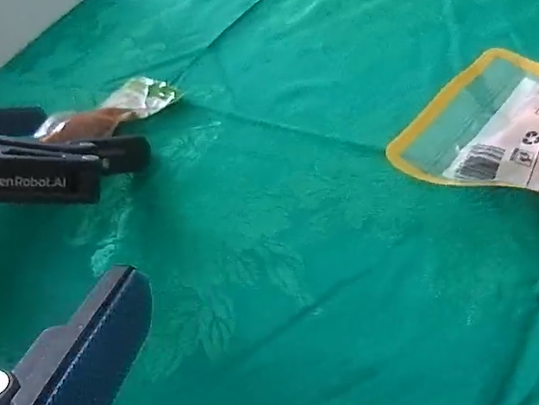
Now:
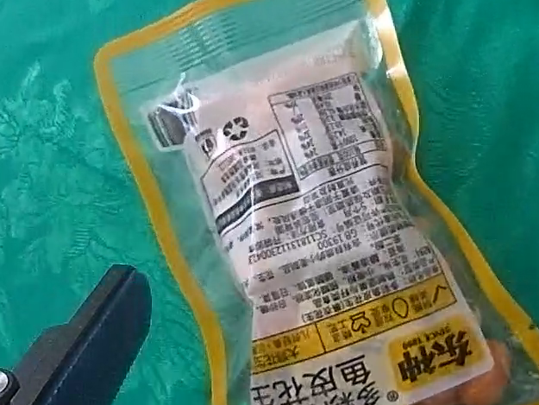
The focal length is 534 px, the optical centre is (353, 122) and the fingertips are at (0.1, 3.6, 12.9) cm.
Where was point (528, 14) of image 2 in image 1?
out of view
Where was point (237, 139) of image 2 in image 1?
[538, 142]
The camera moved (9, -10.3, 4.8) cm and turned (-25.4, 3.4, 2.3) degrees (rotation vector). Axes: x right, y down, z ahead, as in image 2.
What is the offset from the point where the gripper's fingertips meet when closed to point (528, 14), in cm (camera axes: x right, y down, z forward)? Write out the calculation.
Same point in image 1: out of view, so can't triangulate
Depth by eye ≈ 16.6 cm
Right of the camera ≈ 5.7 cm
Down from the camera ≈ -3.5 cm
Offset = (right, down, depth) - fingertips = (5.7, -3.5, 16.6) - (0.1, 3.6, 12.9) = (5.6, -7.1, 3.7) cm
Between the fingers? no
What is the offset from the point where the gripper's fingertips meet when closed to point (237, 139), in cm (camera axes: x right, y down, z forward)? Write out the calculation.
Same point in image 1: (538, 142)
Lens distortion: small
With the camera's turn undone = (538, 142) rotated by (25.4, -3.4, -2.3) degrees = (513, -113)
Shift in x = 513 - 237 = 276 px
Pixels from centre = 513 - 353 = 160 px
Depth = (focal length * move right - pixels from centre * move ahead) / shift = (534 * 9 - 160 * 4.8) / 276 = (4806 - 768) / 276 = 4038 / 276 = 14.6 cm
Right of the camera = (x - centre x) * depth / focal length = (237 - 353) * 14.6 / 534 = -3.2 cm
Down from the camera = (y - centre y) * depth / focal length = (139 - 122) * 14.6 / 534 = 0.5 cm
Offset = (right, down, depth) - fingertips = (-3.2, 0.5, 14.6) - (0.1, 3.6, 12.9) = (-3.3, -3.1, 1.7) cm
Between the fingers? no
